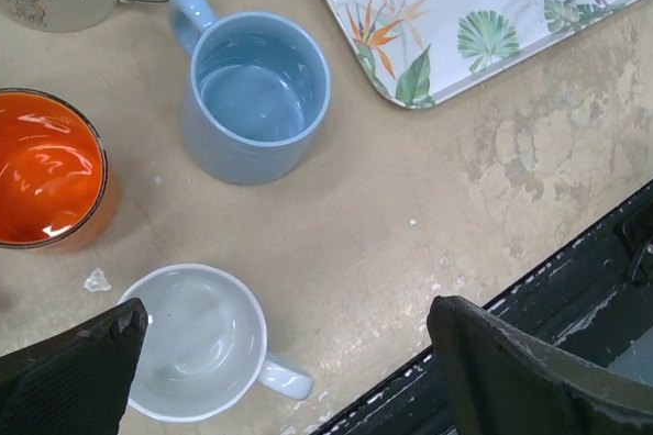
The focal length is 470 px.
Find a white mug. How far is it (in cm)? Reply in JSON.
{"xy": [203, 360], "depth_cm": 34.4}
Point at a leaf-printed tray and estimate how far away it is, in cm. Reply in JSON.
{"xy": [443, 19], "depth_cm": 44.0}
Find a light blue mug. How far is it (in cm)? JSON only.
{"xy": [258, 86], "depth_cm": 37.7}
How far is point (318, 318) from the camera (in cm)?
37.5
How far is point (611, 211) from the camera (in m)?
0.477
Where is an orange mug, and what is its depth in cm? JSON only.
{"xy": [19, 181], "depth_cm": 31.6}
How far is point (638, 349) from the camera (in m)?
0.451
